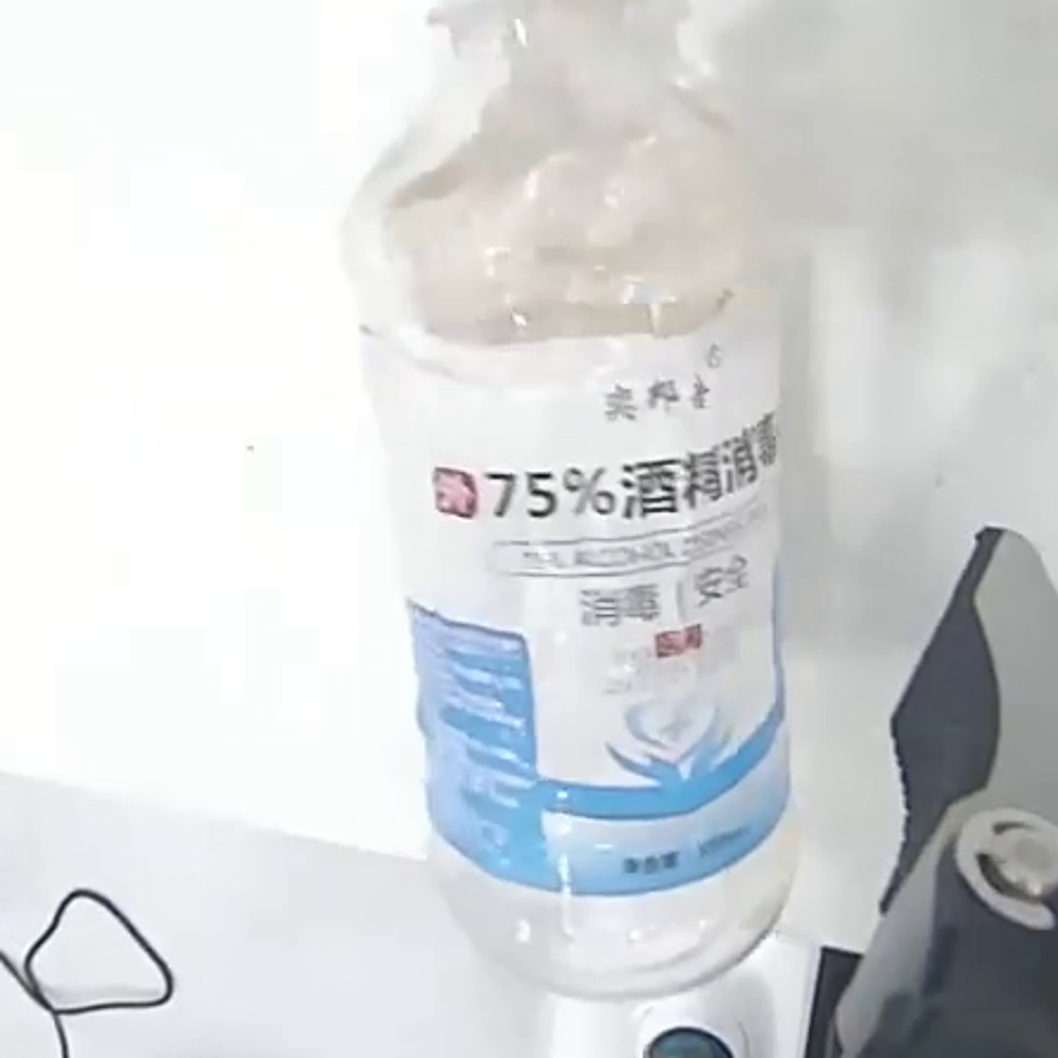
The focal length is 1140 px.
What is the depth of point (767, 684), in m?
0.178
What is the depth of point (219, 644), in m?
0.264
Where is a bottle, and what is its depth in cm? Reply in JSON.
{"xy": [565, 243], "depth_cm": 15.1}
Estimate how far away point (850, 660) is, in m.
0.222
